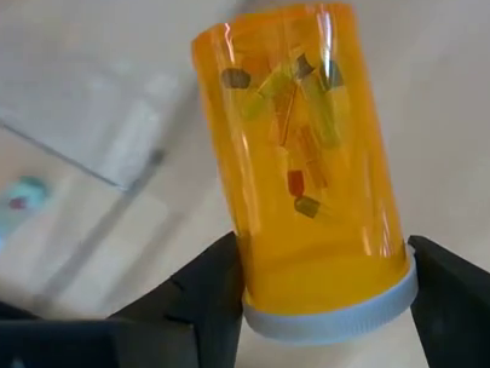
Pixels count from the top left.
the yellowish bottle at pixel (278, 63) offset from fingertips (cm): left: 1 / up: 5 / back: 1
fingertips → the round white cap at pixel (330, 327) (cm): 3
